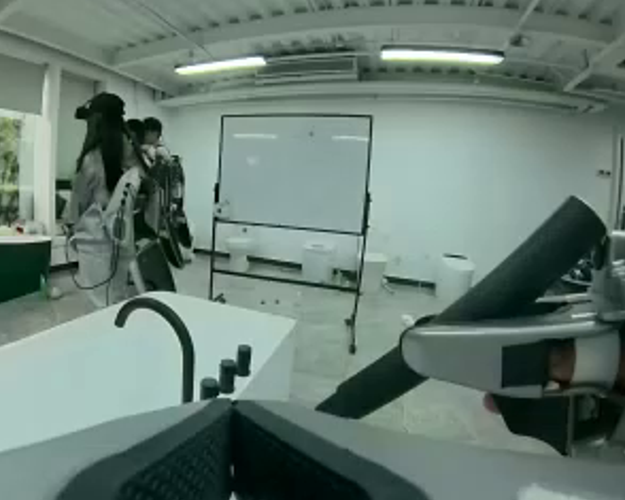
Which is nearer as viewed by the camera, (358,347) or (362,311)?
(358,347)

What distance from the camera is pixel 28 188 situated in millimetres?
2781

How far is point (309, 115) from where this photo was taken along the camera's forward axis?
7.709 ft

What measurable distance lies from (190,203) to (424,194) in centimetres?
329.7

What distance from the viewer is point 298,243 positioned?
4.30m

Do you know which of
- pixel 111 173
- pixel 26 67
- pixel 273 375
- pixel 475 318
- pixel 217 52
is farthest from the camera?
pixel 217 52

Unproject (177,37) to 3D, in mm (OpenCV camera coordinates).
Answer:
(-1373, -2390, 2948)

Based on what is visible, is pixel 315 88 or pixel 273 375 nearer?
pixel 273 375

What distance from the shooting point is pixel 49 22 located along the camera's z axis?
216.2 cm

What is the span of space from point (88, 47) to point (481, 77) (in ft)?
15.44

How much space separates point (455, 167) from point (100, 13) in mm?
4385

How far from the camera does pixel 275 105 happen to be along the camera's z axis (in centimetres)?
427.4

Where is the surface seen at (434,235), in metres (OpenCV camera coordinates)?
(1.579, -0.188, 4.210)

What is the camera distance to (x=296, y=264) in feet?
14.30

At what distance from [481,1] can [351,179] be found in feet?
6.56

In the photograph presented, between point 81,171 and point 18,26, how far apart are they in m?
2.53

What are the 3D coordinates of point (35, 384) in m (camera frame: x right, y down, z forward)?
(-0.697, 0.362, 0.595)

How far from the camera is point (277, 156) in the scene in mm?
2426

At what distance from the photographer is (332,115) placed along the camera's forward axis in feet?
7.66

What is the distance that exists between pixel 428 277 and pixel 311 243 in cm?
162.2

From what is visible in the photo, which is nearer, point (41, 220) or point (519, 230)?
point (41, 220)

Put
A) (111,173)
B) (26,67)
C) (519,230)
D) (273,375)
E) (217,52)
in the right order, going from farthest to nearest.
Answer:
1. (519,230)
2. (217,52)
3. (26,67)
4. (111,173)
5. (273,375)

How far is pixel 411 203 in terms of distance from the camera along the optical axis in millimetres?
4204
